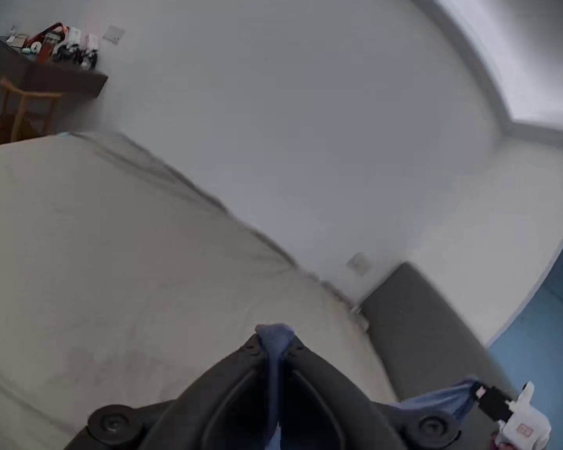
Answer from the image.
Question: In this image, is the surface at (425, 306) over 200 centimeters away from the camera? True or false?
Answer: false

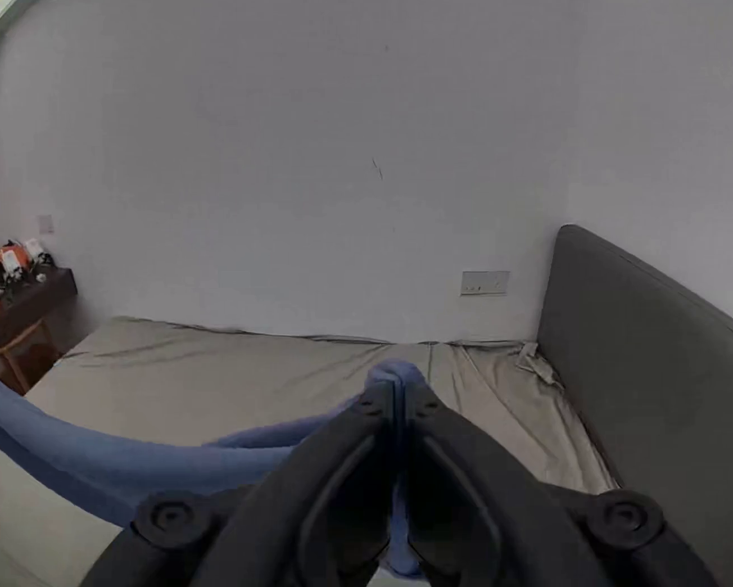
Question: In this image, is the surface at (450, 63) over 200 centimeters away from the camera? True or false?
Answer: false

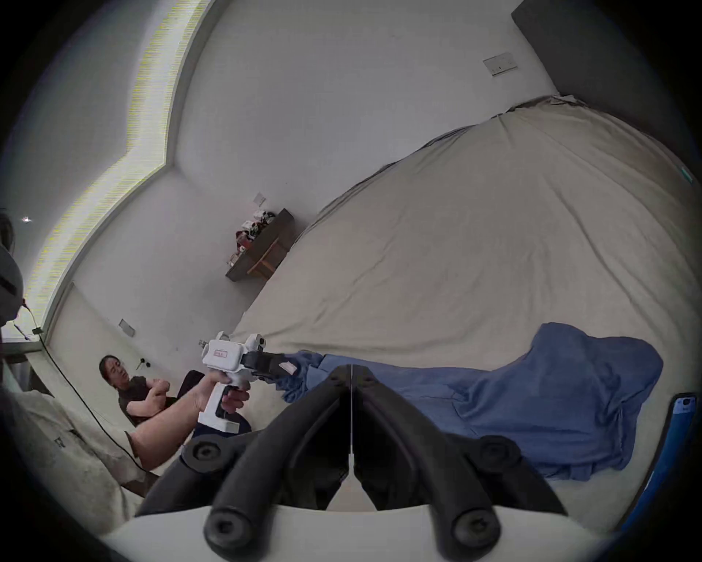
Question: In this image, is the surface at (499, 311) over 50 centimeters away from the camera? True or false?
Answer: false

